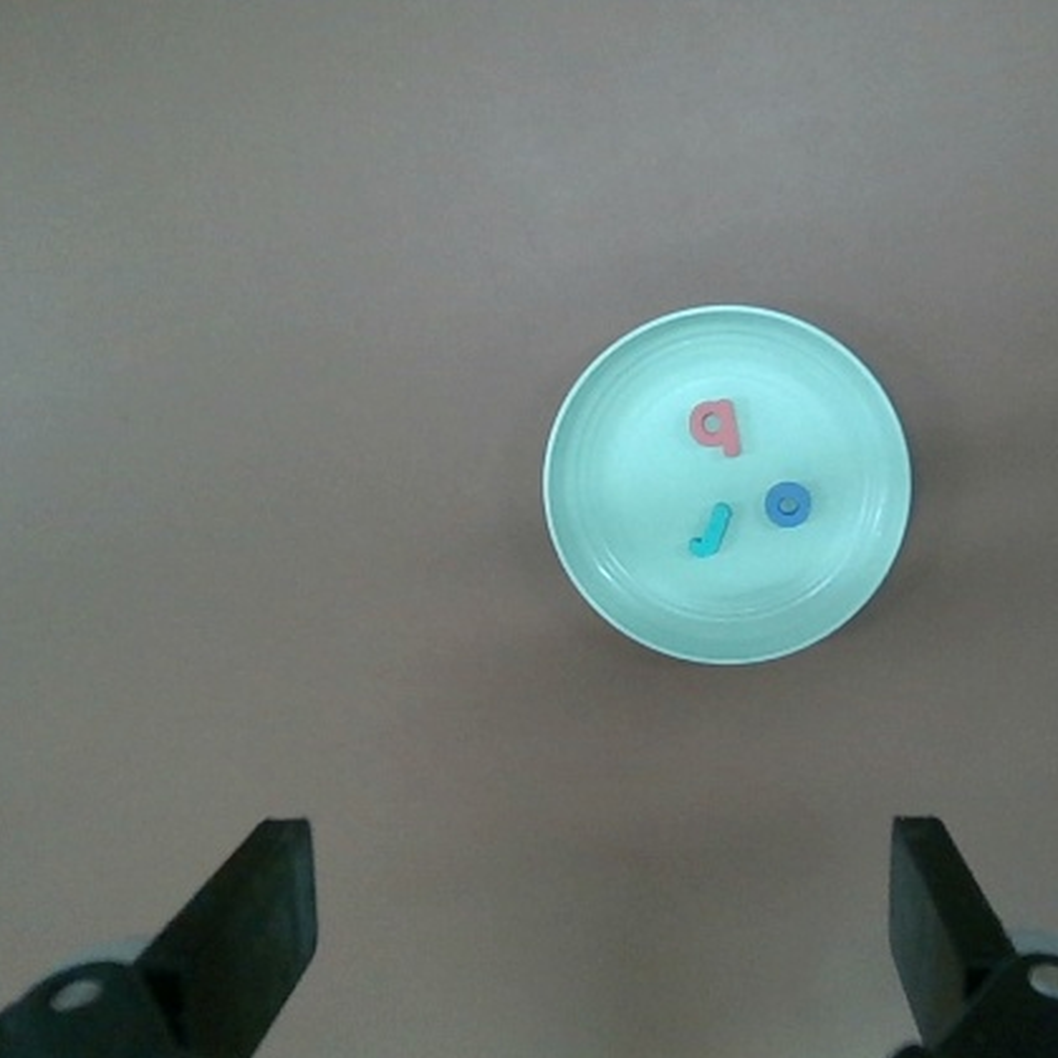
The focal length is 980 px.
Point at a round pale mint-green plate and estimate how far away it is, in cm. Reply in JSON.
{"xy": [635, 488], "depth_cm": 55.1}
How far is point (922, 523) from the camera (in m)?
0.551
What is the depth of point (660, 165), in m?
0.523
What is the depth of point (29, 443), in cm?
57.3
